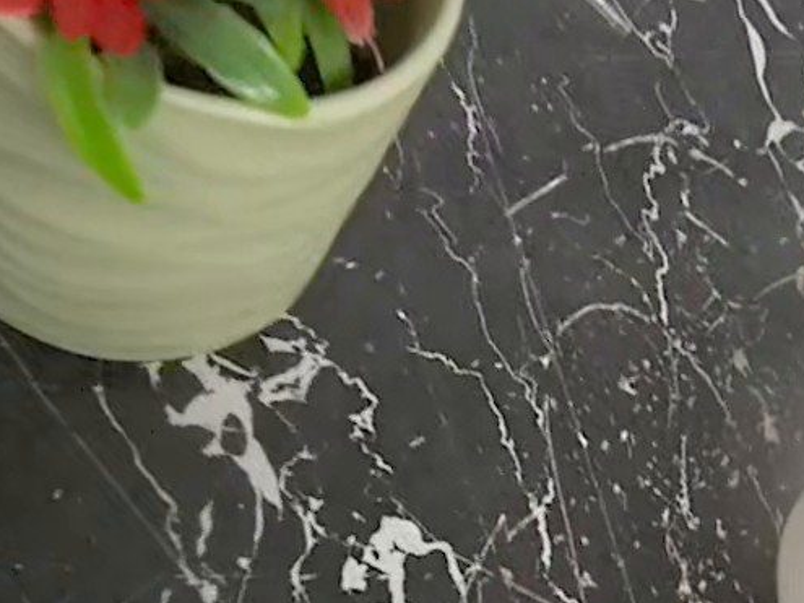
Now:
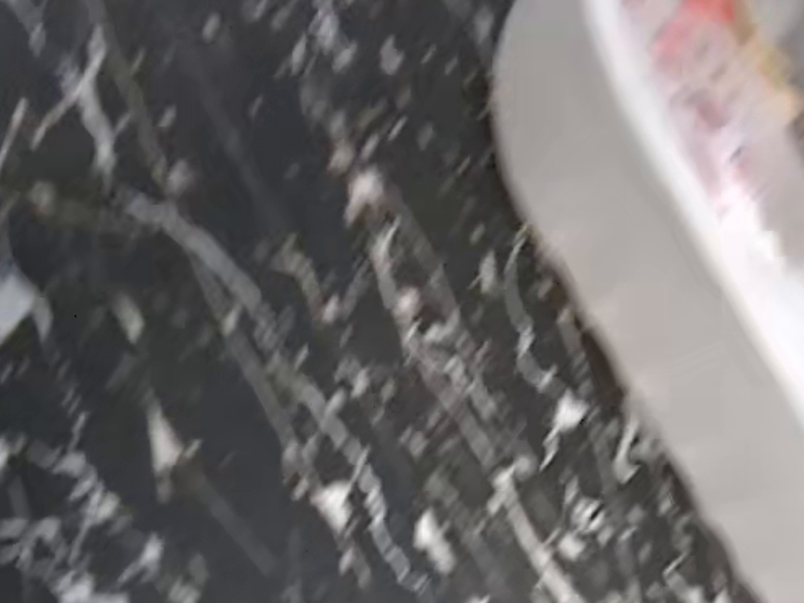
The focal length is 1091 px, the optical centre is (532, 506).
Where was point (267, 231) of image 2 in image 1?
out of view
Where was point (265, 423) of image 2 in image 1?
out of view
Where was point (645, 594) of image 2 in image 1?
out of view
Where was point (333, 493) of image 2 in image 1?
out of view
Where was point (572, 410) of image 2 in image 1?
out of view
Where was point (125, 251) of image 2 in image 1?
out of view
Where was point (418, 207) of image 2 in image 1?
out of view
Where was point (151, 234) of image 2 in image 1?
out of view
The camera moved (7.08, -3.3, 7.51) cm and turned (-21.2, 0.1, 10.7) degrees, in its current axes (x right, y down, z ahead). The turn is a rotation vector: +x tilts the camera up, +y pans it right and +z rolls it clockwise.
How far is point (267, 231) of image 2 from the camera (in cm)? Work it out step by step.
In image 1: out of view, so can't triangulate
Depth ≈ 20.2 cm
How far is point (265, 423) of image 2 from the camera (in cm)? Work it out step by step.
In image 1: out of view, so can't triangulate
Depth ≈ 19.9 cm
